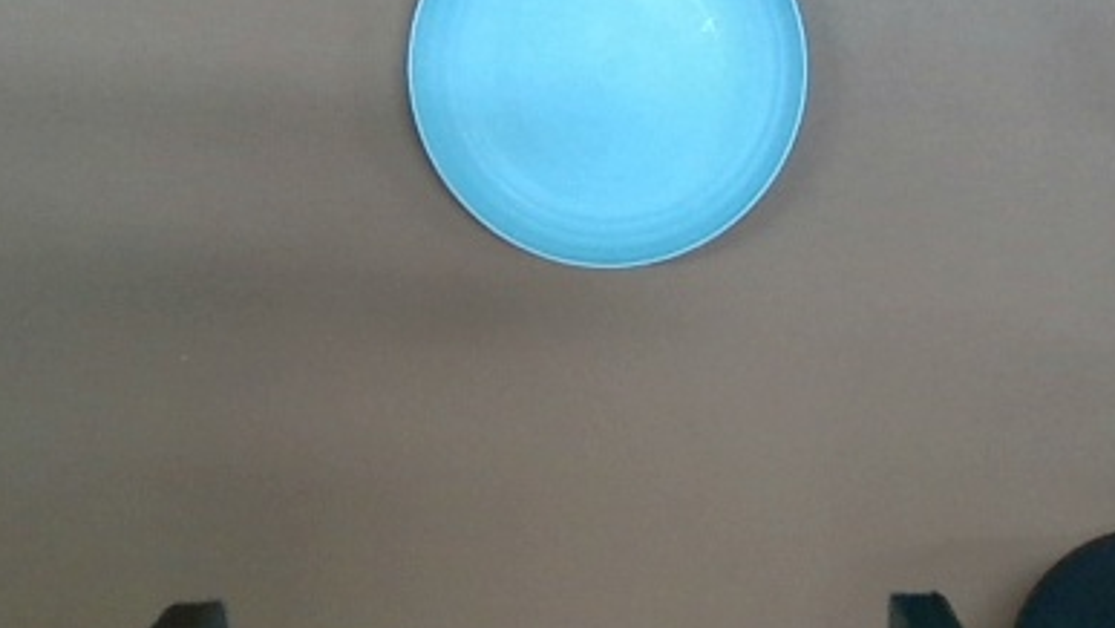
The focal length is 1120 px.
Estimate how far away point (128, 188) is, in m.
0.59
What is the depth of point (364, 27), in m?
0.58
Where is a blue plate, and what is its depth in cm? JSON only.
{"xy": [612, 70], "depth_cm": 57.7}
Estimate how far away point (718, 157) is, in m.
0.58
